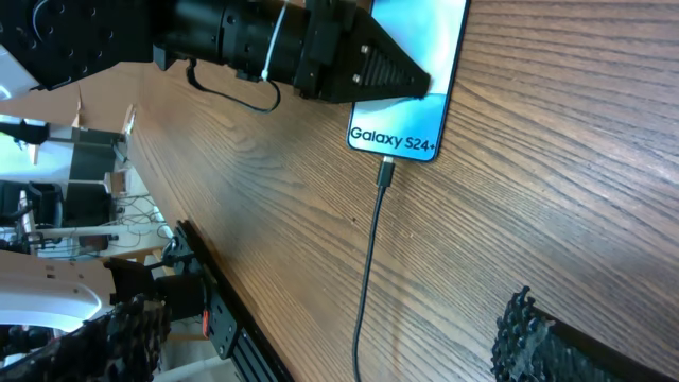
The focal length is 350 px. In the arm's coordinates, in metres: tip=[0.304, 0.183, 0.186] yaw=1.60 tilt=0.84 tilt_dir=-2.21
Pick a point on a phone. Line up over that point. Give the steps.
Phone: at (395, 125)
Spot straight below the gripper: (522, 251)
Gap right in the image: about -0.095 m
Gap up in the image: about 0.102 m
Image right, in the arm's axes = (cos(yaw), sin(yaw)) = (cos(1.60), sin(1.60)) = (-0.029, 1.000)
Image up, in the arm's axes = (-sin(yaw), cos(yaw)) = (-1.000, -0.029)
Move = gap right * image right + gap up * image up = -0.095 * (-0.029, 1.000) + 0.102 * (-1.000, -0.029) = (-0.099, -0.098) m
Goal = tip + move = (0.304, 0.183) + (-0.099, -0.098) = (0.205, 0.085) m
Length of the move = sqrt((-0.099)^2 + (-0.098)^2) = 0.139 m
Already lined up (within 0.02 m)? 0.139 >= 0.02, so no
